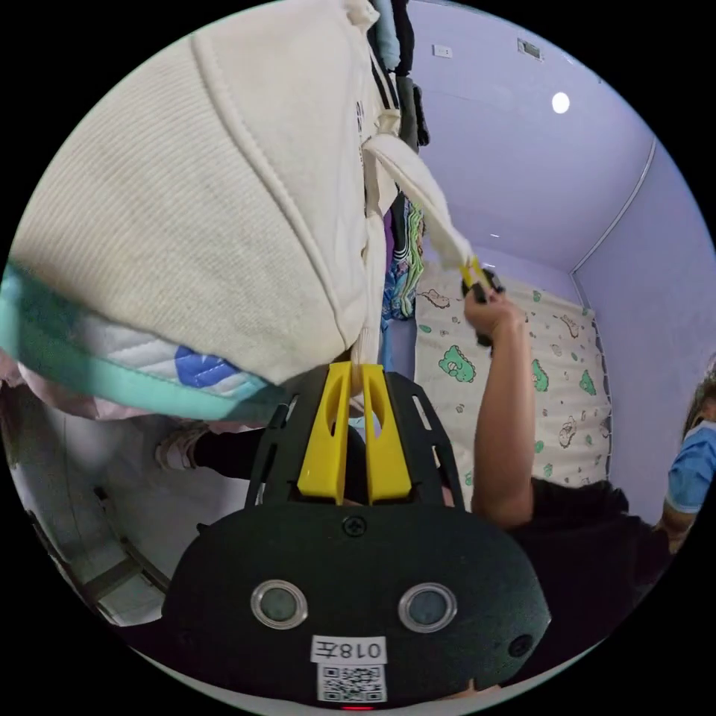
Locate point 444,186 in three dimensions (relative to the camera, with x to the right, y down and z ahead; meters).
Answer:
(0.698, -1.492, 1.304)

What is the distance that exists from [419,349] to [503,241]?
1652 millimetres

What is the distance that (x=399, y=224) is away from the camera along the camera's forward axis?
72.1cm

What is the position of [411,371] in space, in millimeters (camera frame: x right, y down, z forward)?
(331, 47, 1358)

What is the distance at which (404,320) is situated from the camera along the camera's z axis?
5.109 ft

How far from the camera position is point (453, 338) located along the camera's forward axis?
1.367 meters

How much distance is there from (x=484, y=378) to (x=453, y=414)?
339 millimetres

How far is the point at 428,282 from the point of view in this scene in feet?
5.170

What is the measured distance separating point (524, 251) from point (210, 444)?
2.939 m

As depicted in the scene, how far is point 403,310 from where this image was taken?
4.787 feet

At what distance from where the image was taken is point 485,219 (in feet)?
4.953

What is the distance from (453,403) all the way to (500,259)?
1.671 metres

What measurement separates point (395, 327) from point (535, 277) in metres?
1.709

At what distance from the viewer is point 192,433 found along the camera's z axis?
1.590 feet

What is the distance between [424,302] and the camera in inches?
58.95

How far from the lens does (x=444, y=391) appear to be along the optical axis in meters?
1.290

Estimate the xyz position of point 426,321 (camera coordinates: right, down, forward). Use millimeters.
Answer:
(458, -305, 1418)

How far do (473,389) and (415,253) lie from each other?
939 millimetres
